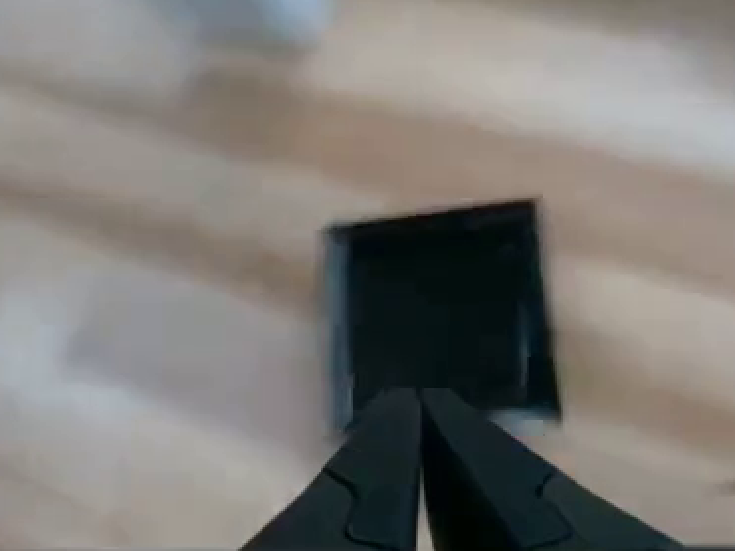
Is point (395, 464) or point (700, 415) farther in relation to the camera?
point (700, 415)

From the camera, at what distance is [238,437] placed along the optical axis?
19.6 cm

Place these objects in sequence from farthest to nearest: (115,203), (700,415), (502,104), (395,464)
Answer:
(115,203) > (502,104) > (700,415) > (395,464)

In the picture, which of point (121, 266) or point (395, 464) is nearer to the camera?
point (395, 464)

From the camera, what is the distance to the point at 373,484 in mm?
69

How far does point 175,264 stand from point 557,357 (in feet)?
0.410

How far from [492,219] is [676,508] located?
0.094 meters

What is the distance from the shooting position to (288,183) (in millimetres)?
212

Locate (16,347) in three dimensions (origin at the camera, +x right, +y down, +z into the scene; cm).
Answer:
(-12.1, 2.5, 21.9)

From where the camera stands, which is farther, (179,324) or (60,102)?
(60,102)

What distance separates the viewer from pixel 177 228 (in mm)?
216

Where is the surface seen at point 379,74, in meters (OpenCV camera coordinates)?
(0.004, -0.066, 0.214)

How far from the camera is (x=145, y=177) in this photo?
22.3cm

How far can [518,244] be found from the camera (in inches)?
7.45

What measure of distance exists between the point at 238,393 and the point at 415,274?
0.066 meters

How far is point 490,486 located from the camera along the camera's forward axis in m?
0.069

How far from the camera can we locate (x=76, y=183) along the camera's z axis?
0.229m

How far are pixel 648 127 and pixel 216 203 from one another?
0.137 meters

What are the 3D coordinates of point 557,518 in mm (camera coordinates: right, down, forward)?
(19, 24, 62)

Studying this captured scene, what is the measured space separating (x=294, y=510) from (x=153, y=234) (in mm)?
171

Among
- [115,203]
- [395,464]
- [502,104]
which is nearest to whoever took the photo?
[395,464]

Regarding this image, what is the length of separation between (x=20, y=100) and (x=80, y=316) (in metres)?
0.090

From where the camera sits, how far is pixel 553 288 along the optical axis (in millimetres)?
187
